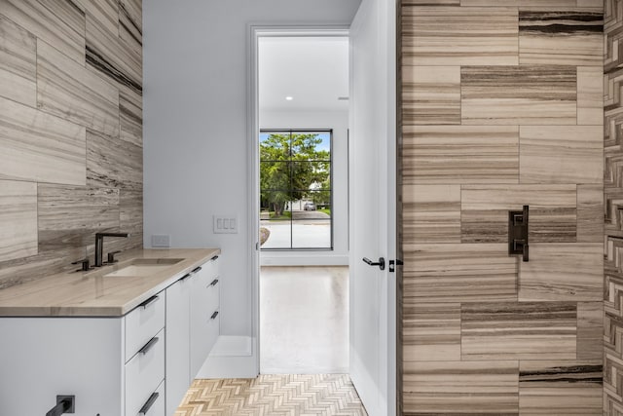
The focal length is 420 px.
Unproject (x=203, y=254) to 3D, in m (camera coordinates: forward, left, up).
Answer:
(2.45, 0.63, -0.27)

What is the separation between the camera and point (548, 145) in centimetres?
202

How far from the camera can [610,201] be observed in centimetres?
200

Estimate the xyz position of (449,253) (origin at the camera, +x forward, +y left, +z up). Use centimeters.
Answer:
(200, -66, -22)

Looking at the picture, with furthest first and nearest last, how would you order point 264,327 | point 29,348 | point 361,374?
point 264,327 > point 361,374 > point 29,348

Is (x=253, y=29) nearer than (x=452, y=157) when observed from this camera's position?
No

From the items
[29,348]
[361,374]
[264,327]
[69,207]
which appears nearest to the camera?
[29,348]

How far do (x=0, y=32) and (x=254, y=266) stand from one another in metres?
1.82

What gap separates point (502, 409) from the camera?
2020 mm

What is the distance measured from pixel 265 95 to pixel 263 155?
163cm

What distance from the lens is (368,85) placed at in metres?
2.28

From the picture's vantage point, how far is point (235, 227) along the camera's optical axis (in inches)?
110

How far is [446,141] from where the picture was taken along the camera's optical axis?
200 centimetres

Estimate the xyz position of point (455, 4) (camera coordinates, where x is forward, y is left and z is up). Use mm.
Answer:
(1989, -684, 969)

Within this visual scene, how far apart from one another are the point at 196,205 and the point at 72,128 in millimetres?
1007

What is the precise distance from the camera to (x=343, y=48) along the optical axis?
4.45 m

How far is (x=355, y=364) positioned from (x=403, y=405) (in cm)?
63

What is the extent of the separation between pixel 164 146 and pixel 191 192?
0.36m

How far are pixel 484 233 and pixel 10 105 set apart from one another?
2058mm

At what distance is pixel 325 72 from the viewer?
17.6ft

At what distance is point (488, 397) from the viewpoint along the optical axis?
6.60 ft

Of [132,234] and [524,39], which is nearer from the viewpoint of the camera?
[524,39]
